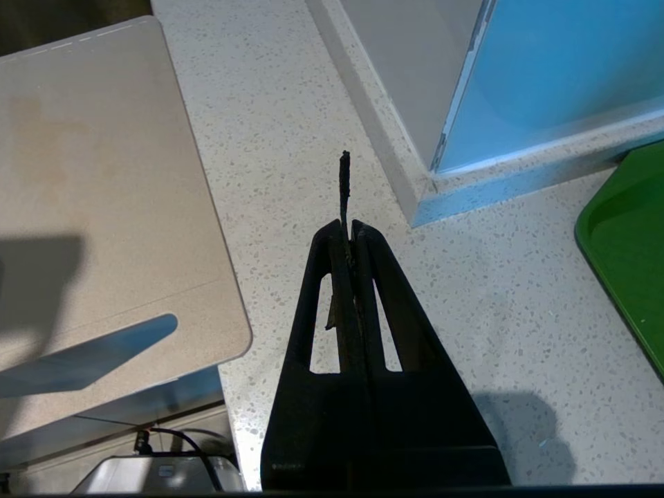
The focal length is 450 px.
- Range to the surface at (506, 259), in cm? Number only.
= 35.9
- What's the camera depth reading for the surface at (93, 34), in cm? Number only.
= 46.2
- So how far away from us is the surface at (93, 372) in this picture, in cm? Number only.
= 32.6
- Work out whether the surface at (267, 55) or the surface at (431, 189) is the more distant one.
= surface at (267, 55)
- Is the surface at (464, 162) or is the surface at (151, 161) the farther one from the camera?
= surface at (151, 161)
- How far is the surface at (464, 162) from the surface at (431, 189), in cm? Number only.
= 3.1
